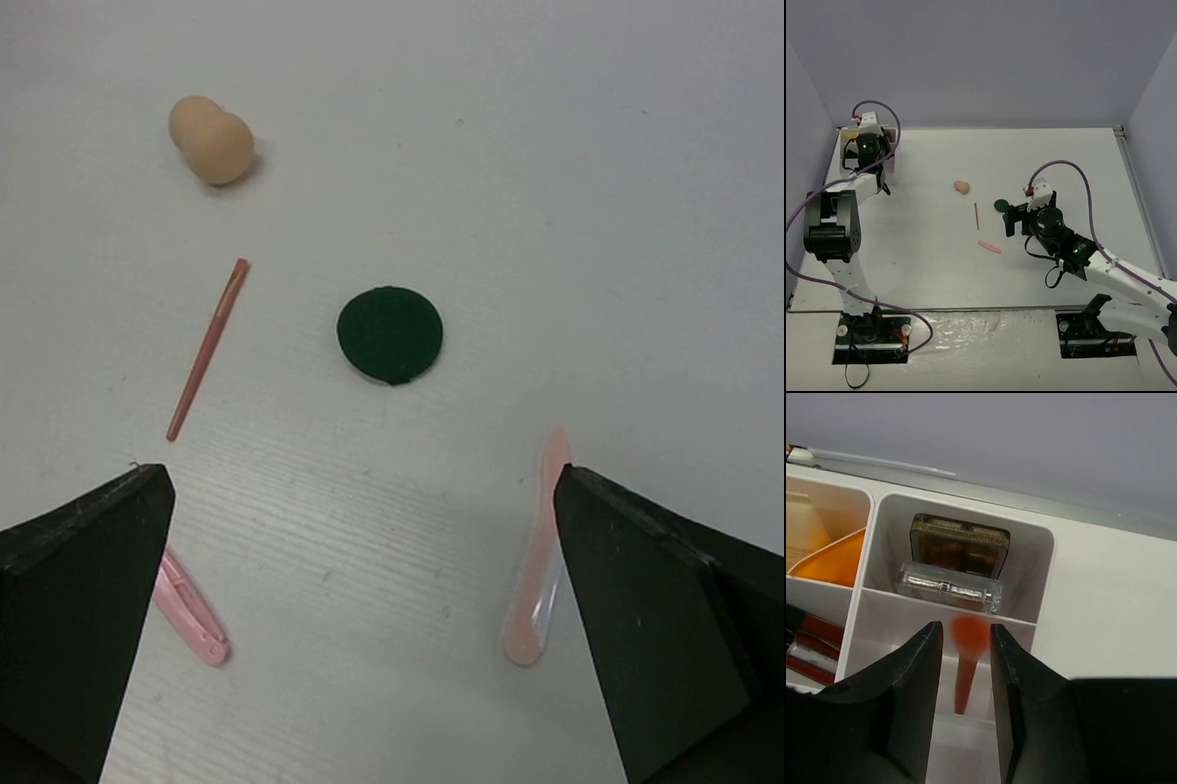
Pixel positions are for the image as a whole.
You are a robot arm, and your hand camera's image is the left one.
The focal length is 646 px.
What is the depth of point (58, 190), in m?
0.370
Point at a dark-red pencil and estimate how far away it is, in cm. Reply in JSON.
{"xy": [206, 348], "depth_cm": 32.3}
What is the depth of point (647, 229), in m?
0.337
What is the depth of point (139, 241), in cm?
35.3
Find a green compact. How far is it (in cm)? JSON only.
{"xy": [390, 335], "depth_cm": 31.6}
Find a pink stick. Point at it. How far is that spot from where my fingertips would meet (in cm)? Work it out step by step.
Where the fingertips would meet: at (359, 479), depth ≈ 14.9 cm
Pink stick: at (538, 556), depth ≈ 28.0 cm
Forward = object depth − fingertip depth = 28.0 − 14.9 = 13.1 cm
Right of the fingertips ≈ 7.8 cm
Down from the fingertips ≈ 5.2 cm
Total distance = √(forward² + right² + down²) = √(13.1² + 7.8² + 5.2²) = 16.1 cm
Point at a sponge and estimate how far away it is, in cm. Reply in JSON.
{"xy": [211, 141], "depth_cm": 33.6}
